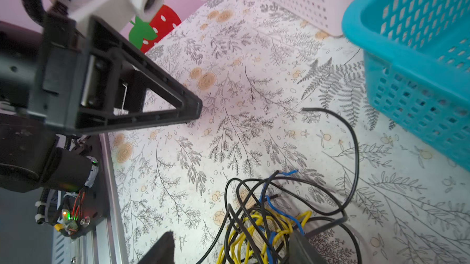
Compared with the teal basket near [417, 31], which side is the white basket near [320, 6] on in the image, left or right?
Left.

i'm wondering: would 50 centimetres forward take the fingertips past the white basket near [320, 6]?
Yes.

